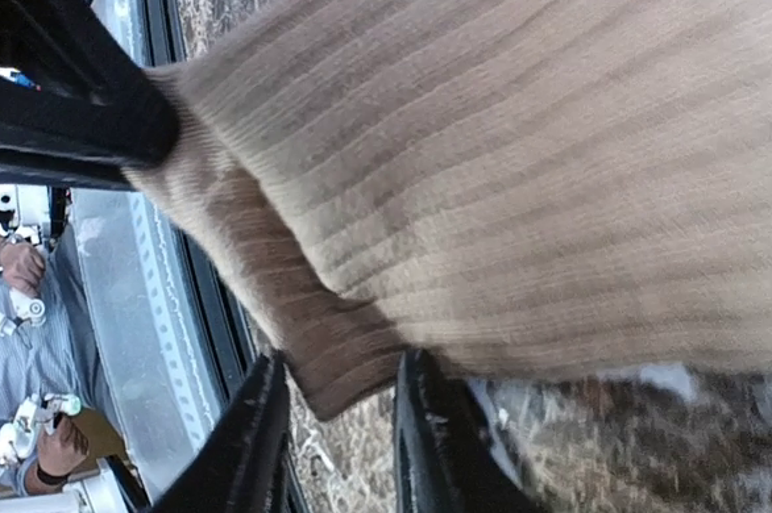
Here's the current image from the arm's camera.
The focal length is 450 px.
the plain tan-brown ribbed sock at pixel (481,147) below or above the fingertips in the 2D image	above
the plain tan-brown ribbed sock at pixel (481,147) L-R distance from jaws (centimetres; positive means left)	-2.3
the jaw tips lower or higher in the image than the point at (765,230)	lower
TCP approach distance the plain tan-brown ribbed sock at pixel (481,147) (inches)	0.7
